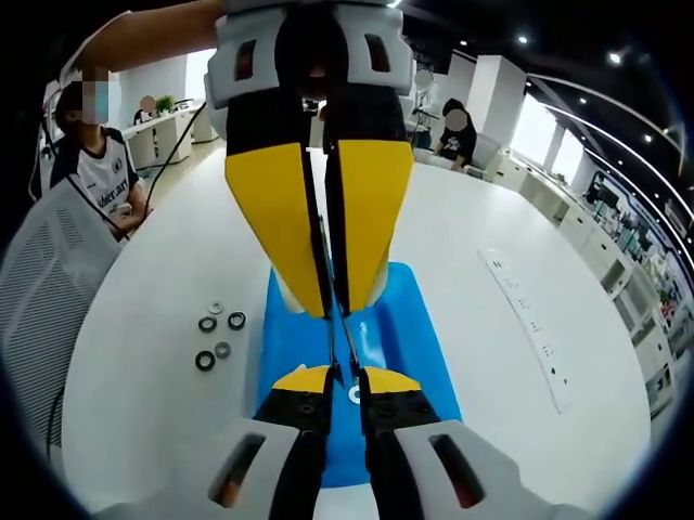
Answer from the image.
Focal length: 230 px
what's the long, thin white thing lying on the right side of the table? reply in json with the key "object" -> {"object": "power strip"}
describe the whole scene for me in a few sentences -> two grippers with yellow and black jaws meet tip to tip above a blue tray on a white table, with some small rings lying to the left and a white strip to the right. a few people are sitting around the room behind the table. it looks like a bright office with white desks, a dark ceiling and lots of lights.
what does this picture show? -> a wide-angle view of yellow-tipped grippers working over a blue tray on a white table in an office.
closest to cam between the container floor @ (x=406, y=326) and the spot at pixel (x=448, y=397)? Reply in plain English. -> When the container floor @ (x=406, y=326) and the spot at pixel (x=448, y=397) are compared by distance to the camera, the closer is the spot at pixel (x=448, y=397).
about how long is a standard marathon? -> about 42 km
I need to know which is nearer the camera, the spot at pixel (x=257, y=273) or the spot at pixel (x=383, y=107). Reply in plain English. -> Looking at the spot at pixel (x=257, y=273) and the spot at pixel (x=383, y=107), what sits nearer the lens is the spot at pixel (x=383, y=107).
